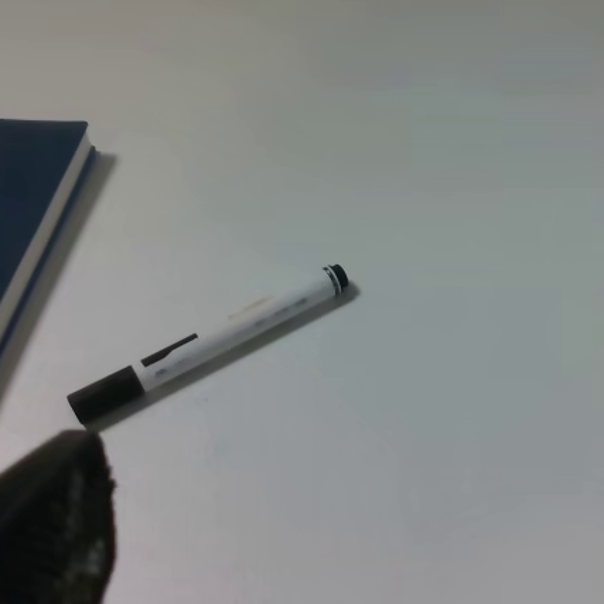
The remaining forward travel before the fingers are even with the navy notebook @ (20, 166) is 0.363 metres.
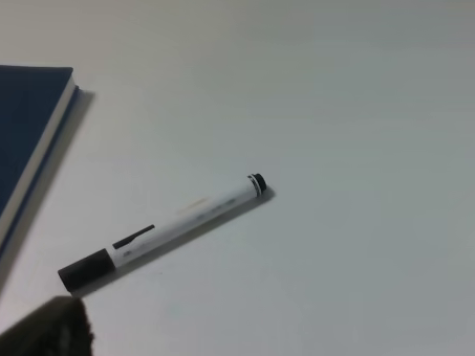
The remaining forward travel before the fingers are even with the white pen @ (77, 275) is 0.242 metres.
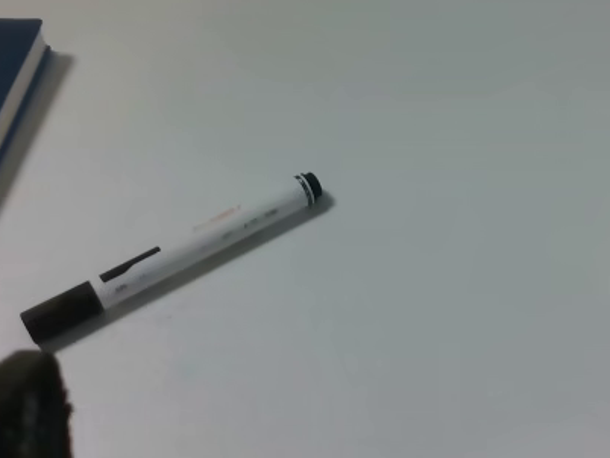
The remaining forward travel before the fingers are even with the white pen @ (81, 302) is 0.249 metres.
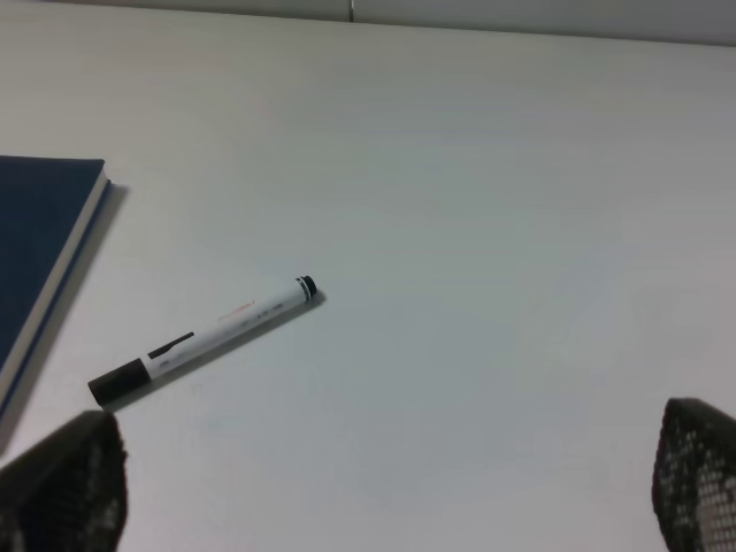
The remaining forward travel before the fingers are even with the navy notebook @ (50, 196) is 0.363 metres.
